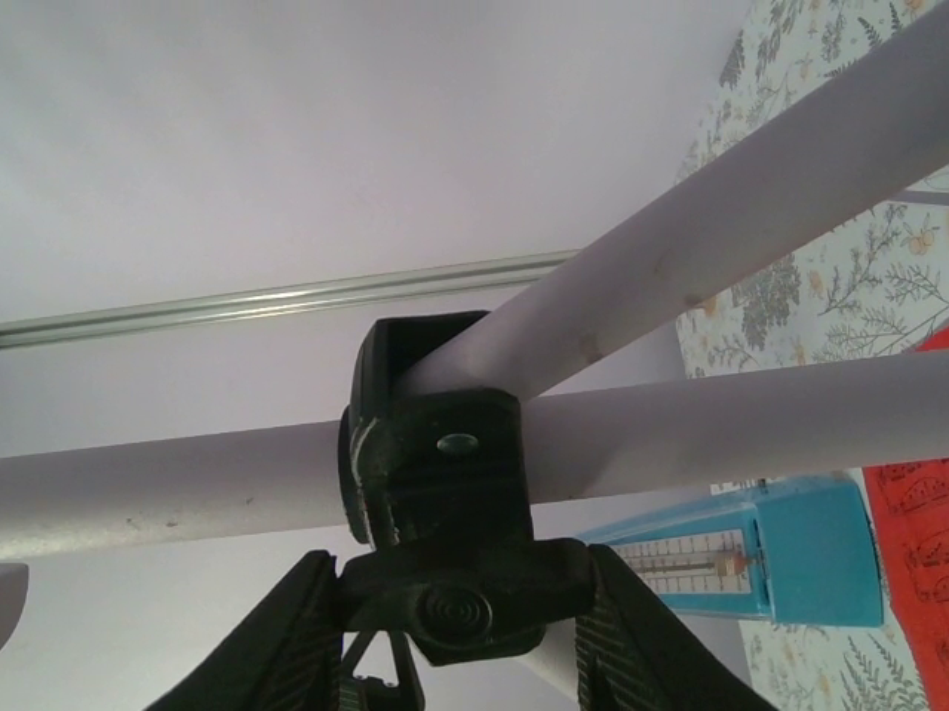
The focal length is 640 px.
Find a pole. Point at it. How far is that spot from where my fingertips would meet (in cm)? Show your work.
Where the fingertips would meet: pixel (466, 587), depth ≈ 9.5 cm
Pole: pixel (902, 114), depth ≈ 6.6 cm
Forward = object depth - fingertip depth = 6.6 - 9.5 = -2.9 cm
Right of the fingertips ≈ 4.5 cm
Down from the fingertips ≈ -6.0 cm
Total distance = √(forward² + right² + down²) = √((-2.9)² + 4.5² + (-6.0)²) = 8.0 cm
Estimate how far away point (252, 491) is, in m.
0.107
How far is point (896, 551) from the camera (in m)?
0.364
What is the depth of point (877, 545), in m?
0.405
